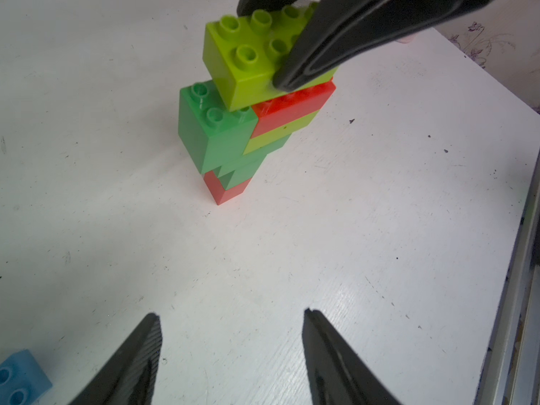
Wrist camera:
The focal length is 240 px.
Question: Say the move that gets the fingers lined up with the small blue brick at (18, 382).
Answer: Left by 13.9 centimetres and down by 8.6 centimetres.

Question: Tell the distance of the fingers tips to the green block at (248, 43).
Answer: Approximately 10.9 centimetres.

Question: From the fingertips, how far forward (along the gripper axis) is the small blue brick at (18, 382)?
Answer: Approximately 2.2 centimetres.

